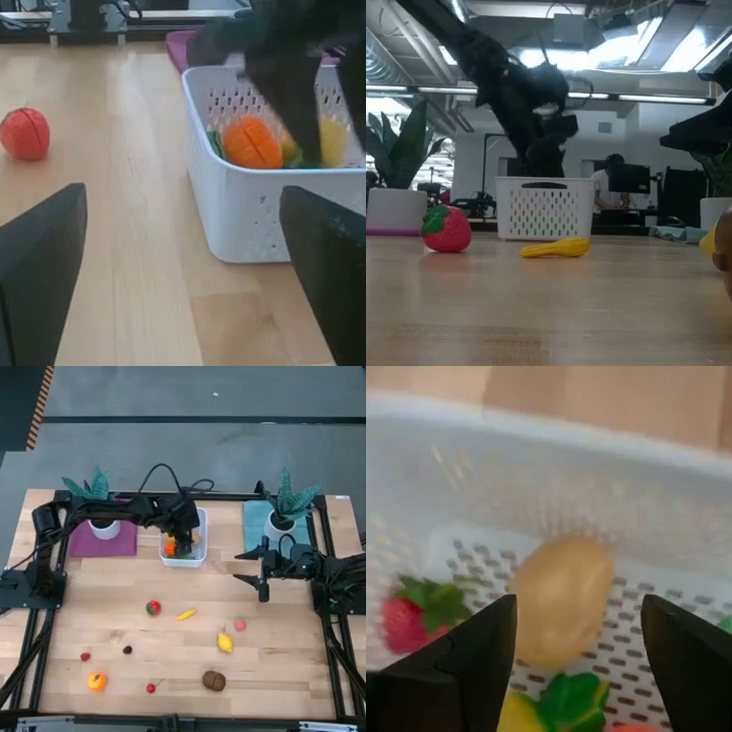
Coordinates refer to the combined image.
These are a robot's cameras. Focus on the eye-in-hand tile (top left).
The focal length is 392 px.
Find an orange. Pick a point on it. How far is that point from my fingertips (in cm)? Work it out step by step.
Where the fingertips would meet: pixel (184, 212), depth ≈ 10.9 cm
Orange: pixel (251, 141), depth ≈ 31.5 cm
Forward = object depth - fingertip depth = 31.5 - 10.9 = 20.6 cm
Right of the fingertips ≈ 7.5 cm
Down from the fingertips ≈ -2.1 cm
Total distance = √(forward² + right² + down²) = √(20.6² + 7.5² + (-2.1)²) = 22.0 cm
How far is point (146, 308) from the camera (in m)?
0.240
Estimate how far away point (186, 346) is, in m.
0.220
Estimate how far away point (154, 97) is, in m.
0.485
